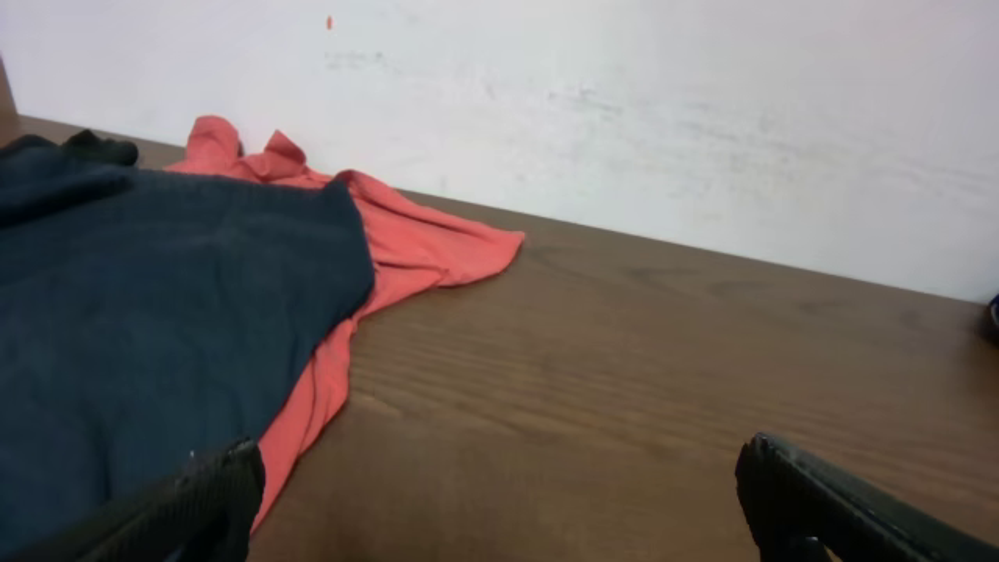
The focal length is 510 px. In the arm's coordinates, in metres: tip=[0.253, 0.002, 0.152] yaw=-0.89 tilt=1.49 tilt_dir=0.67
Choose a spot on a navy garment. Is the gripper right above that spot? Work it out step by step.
Navy garment: pixel (184, 278)
Spot straight below the gripper: below the picture
Offset right in the picture ≈ -0.178 m
Offset up in the picture ≈ 0.205 m
Picture right, in the arm's axes = (cos(yaw), sin(yaw)) = (cos(-0.89), sin(-0.89)) = (0.629, -0.777)
Picture up, in the arm's axes = (-sin(yaw), cos(yaw)) = (0.777, 0.629)
Move = offset right × picture right + offset up × picture up = -0.178 × (0.629, -0.777) + 0.205 × (0.777, 0.629) = (0.047, 0.267) m
Target = tip + move = (0.253, 0.002) + (0.047, 0.267) = (0.300, 0.269) m
Length of the move = √(0.047² + 0.267²) = 0.271 m
Lined up (within 0.02 m)? 0.271 ≥ 0.02, so no
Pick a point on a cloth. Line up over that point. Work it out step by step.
Cloth: pixel (434, 250)
Spot straight below the gripper: below the picture
Offset right in the picture ≈ -0.034 m
Offset up in the picture ≈ 0.361 m
Picture right, in the arm's axes = (cos(yaw), sin(yaw)) = (cos(-0.89), sin(-0.89)) = (0.629, -0.777)
Picture up, in the arm's axes = (-sin(yaw), cos(yaw)) = (0.777, 0.629)
Move = offset right × picture right + offset up × picture up = -0.034 × (0.629, -0.777) + 0.361 × (0.777, 0.629) = (0.259, 0.253) m
Target = tip + move = (0.253, 0.002) + (0.259, 0.253) = (0.512, 0.255) m
Length of the move = √(0.259² + 0.253²) = 0.362 m
Already lined up (within 0.02 m)? 0.362 ≥ 0.02, so no
